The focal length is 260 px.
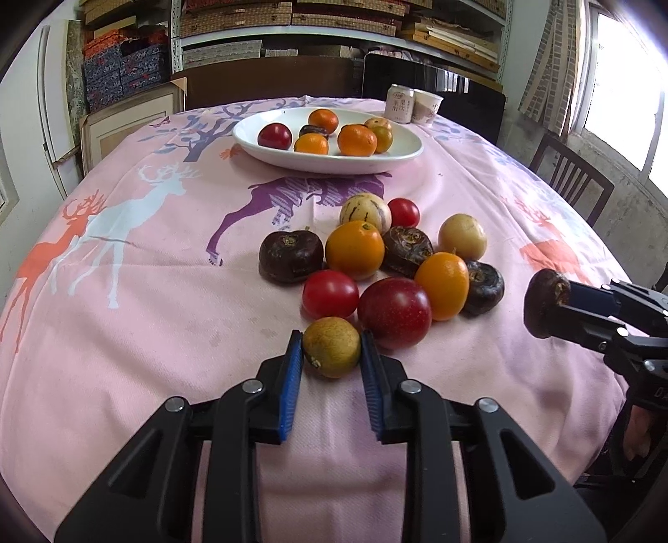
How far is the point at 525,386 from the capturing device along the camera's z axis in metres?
0.115

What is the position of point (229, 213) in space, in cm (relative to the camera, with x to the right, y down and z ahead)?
(-8.9, -5.5, 21.0)

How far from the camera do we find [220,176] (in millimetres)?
257

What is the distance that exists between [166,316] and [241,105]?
0.603 m

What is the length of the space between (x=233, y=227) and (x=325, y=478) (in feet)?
0.611

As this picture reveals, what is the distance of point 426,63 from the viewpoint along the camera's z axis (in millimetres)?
1044

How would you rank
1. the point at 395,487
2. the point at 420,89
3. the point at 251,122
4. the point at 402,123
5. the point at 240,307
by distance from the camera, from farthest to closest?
the point at 420,89 → the point at 402,123 → the point at 251,122 → the point at 240,307 → the point at 395,487

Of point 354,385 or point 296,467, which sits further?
point 354,385

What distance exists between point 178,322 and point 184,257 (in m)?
0.057

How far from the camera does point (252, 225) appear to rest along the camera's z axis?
0.660 feet

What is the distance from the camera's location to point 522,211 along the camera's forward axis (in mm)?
274

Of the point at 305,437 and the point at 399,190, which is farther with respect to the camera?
the point at 399,190

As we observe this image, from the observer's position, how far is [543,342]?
0.137 meters

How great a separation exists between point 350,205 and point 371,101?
2.114ft

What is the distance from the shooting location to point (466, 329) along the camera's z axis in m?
0.146

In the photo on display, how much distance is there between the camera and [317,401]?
0.113 m

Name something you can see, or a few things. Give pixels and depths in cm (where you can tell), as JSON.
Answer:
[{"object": "paper cup", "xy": [427, 106], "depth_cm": 46.7}, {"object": "white plate", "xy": [401, 157], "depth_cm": 24.2}, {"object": "pink deer tablecloth", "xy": [146, 292], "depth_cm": 14.3}, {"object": "small yellow-green fruit", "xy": [332, 353], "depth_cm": 10.7}, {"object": "can", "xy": [399, 103], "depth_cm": 46.4}, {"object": "chair", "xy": [571, 179]}]

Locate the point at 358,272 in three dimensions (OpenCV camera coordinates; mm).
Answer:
(17, -2, 154)
